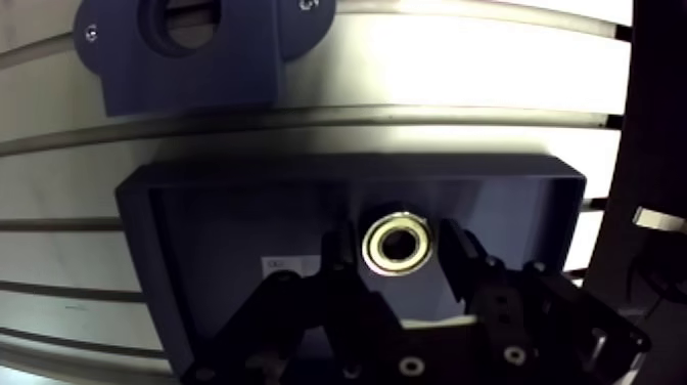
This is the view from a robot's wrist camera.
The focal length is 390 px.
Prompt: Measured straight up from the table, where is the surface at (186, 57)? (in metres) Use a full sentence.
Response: Measured up from the table, the surface at (186, 57) is at 0.026 m.

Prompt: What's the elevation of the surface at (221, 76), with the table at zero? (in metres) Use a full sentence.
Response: Measured up from the table, the surface at (221, 76) is at 0.026 m.

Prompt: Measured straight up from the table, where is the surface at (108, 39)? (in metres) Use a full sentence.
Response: The surface at (108, 39) is 0.025 m above the table.

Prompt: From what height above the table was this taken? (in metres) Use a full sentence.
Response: The lens's height over the table is 0.169 m.

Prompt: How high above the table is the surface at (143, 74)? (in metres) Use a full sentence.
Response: Relative to the table, the height of the surface at (143, 74) is 0.026 m.

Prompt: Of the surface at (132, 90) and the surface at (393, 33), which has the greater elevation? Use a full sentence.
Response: The one that's higher is the surface at (132, 90).

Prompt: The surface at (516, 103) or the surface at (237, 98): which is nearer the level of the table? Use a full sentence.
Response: The one that's lower is the surface at (516, 103).

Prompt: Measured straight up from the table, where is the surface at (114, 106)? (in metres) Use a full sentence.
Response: Measured up from the table, the surface at (114, 106) is at 0.026 m.

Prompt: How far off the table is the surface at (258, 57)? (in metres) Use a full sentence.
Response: The surface at (258, 57) is 0.026 m above the table.

